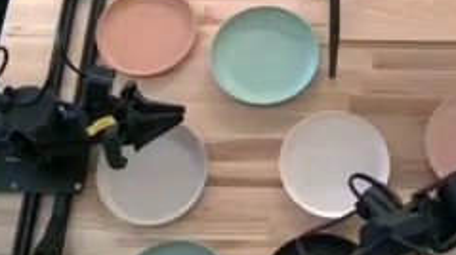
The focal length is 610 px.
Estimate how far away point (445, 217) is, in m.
0.788
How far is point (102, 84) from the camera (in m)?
0.827
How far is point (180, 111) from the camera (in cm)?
89.4
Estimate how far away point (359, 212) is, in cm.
84.4
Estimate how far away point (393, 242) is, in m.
0.733
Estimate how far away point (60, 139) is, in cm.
84.6
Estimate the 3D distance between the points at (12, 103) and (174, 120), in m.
0.210
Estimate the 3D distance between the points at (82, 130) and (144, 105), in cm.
9.1
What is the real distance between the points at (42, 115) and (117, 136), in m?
0.096
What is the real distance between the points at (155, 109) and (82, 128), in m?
0.103
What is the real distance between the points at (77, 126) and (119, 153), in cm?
9.7
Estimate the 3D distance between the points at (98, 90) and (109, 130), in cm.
6.9
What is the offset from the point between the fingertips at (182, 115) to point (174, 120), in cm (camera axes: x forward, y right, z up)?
-1.8, -0.7, -0.7
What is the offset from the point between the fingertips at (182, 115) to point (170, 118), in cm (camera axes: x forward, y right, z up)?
-2.1, -1.2, -0.4
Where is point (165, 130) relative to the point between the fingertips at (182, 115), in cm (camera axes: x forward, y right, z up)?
-1.8, -2.1, -2.0
